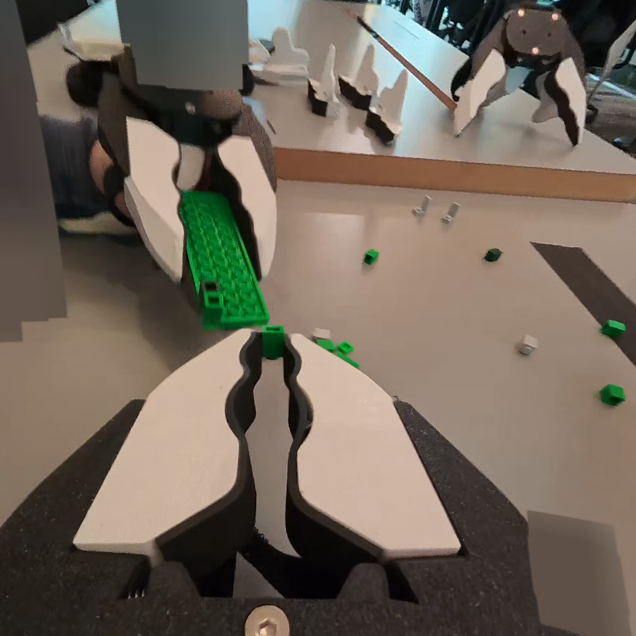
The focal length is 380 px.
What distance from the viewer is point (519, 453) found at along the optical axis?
216 mm

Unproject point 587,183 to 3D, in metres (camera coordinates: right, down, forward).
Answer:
(0.286, -0.140, 0.482)

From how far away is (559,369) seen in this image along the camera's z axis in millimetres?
273

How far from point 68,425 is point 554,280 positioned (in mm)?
379

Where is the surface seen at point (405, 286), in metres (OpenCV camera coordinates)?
(0.064, -0.022, 0.315)

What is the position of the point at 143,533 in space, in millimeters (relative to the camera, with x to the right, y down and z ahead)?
(-30, 36, 57)

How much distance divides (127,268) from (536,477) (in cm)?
29.0

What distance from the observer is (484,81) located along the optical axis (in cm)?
49.1

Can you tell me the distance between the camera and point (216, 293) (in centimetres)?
16.7

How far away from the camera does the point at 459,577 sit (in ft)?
0.19

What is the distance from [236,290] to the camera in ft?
0.62

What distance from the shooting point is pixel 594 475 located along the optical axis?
21.5 cm

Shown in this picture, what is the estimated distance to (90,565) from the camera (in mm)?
52

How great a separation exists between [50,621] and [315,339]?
0.674ft

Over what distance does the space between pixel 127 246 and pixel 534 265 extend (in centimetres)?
34.5

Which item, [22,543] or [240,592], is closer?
[22,543]

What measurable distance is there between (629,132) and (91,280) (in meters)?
4.34

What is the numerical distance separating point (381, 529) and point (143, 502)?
0.04 metres

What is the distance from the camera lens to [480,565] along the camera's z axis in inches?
2.36
